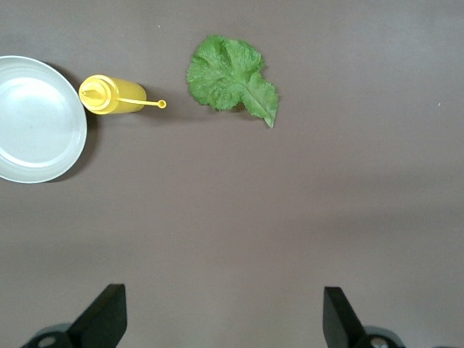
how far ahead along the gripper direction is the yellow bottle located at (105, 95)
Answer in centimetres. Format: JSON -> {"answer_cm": 25.3}
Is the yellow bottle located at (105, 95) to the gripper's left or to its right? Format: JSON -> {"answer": "left"}
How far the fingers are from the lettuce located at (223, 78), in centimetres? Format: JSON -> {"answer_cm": 42.6}
